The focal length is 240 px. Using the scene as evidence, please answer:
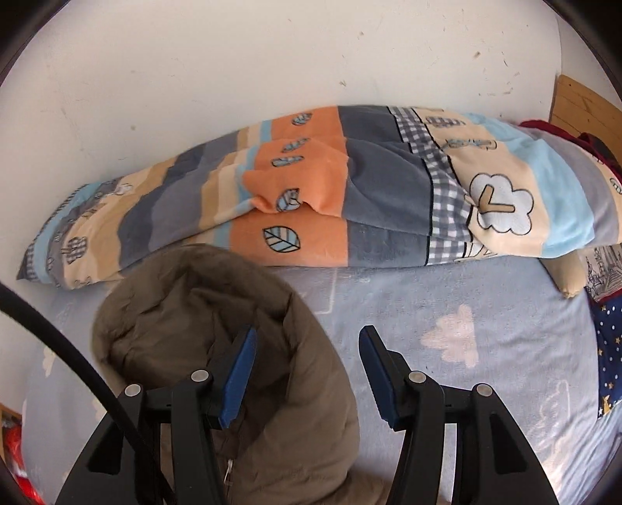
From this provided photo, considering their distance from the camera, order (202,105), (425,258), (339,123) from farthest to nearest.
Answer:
(202,105)
(339,123)
(425,258)

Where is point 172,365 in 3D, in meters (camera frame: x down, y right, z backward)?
(0.069, -0.093, -0.136)

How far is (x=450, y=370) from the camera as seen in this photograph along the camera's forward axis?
247 mm

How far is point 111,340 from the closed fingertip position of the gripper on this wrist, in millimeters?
168

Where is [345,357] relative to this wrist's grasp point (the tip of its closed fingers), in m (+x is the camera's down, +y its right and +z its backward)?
(0.083, 0.050, -0.164)

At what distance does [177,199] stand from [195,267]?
0.299 metres

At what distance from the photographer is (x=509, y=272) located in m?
0.303

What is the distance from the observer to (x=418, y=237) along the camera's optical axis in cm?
30.6

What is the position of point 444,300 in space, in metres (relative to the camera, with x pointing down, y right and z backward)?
(0.051, 0.206, -0.307)

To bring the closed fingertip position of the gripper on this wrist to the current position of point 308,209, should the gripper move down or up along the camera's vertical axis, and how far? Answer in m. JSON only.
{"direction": "up", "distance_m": 0.116}

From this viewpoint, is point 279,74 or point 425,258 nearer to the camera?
point 425,258

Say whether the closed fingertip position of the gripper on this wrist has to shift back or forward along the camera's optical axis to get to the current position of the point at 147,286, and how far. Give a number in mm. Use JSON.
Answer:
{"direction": "forward", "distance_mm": 26}

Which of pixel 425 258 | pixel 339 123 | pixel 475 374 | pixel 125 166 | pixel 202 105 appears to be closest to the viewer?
pixel 475 374

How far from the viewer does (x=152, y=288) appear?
0.511 ft

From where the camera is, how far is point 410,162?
296mm

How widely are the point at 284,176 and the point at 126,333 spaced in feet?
0.903

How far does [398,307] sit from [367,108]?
47.8cm

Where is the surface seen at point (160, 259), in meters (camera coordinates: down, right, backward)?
(-0.005, -0.112, -0.158)

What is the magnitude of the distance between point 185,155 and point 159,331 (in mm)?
668

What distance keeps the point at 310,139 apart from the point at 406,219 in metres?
0.212

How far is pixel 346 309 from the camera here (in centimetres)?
33.3

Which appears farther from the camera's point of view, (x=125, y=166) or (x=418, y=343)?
(x=125, y=166)

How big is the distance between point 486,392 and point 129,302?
0.746 ft

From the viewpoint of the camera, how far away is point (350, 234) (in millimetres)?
321

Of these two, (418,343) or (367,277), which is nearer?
(418,343)

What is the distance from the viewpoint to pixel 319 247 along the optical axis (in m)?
0.330

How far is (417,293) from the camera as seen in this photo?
12.81 inches
